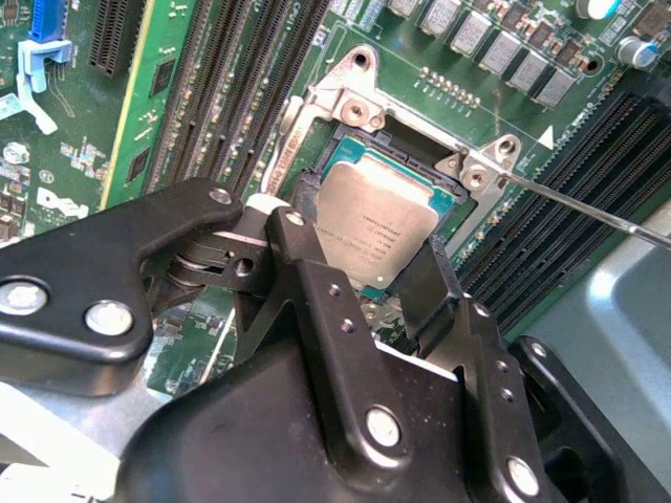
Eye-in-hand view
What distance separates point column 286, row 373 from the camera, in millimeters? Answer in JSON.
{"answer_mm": 68}

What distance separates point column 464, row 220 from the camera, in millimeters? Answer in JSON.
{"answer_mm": 153}

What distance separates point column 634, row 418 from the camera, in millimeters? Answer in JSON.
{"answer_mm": 129}

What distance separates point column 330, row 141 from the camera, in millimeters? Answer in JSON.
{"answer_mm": 137}

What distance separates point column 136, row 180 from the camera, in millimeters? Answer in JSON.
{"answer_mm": 137}

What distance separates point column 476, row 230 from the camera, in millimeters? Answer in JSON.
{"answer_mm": 156}

